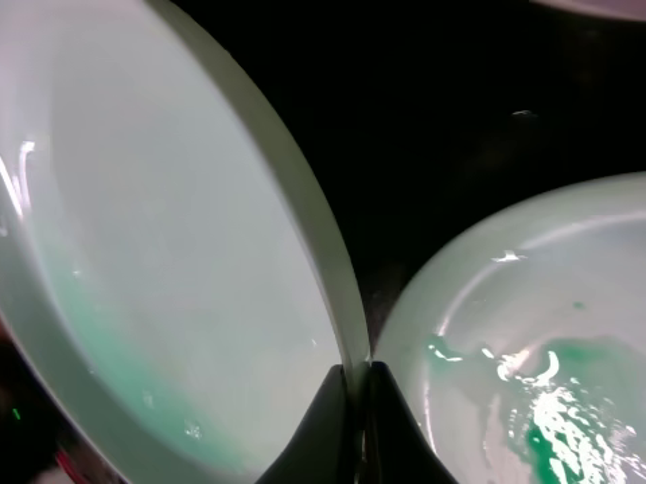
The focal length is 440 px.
Determine whether the round white plate at (128, 242) is located at a distance greater than 60 mm from the camera. Reply YES or NO. Answer: YES
Tell me the depth offset from the point at (144, 117) to the point at (89, 192). Roughly is fine. Answer: 32 mm
At what distance from the camera does the point at (152, 379) appear? Roughly is fine. Answer: 169 mm
Please determine how far apart the round white plate at (128, 242) and the point at (152, 379) are. Roughly is fine. Answer: 55 mm
Which of these is closer to the viewer: the point at (42, 262) or the point at (159, 276)? Answer: the point at (159, 276)
Distance, the point at (144, 117) to the point at (89, 192)? Roughly is fine. Answer: 47 mm
